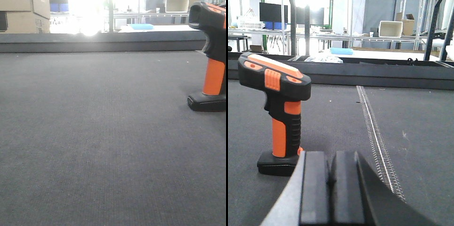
I'd like to know the distance between pixel (251, 92) and the scanner gun seen at (280, 113). (in centimetres) A rough figure will do.
approx. 49 centimetres
I'd like to know the distance between pixel (439, 92) and pixel (336, 212). (in centimetres) A rough figure will do.
approx. 89 centimetres
I'd like to know the distance between pixel (245, 82) and pixel (387, 165). (in centimetres) A rough figure will do.
approx. 27 centimetres
